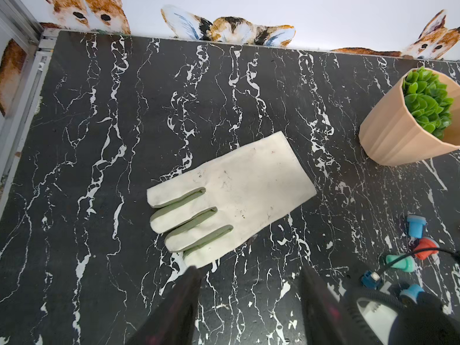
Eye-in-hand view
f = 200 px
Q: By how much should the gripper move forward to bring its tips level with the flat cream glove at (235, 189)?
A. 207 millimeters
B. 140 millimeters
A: A
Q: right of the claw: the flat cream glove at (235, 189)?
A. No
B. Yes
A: A
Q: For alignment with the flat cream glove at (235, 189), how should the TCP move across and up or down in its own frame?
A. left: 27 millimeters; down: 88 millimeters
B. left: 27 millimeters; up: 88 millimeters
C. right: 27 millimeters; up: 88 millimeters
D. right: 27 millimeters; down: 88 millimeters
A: A
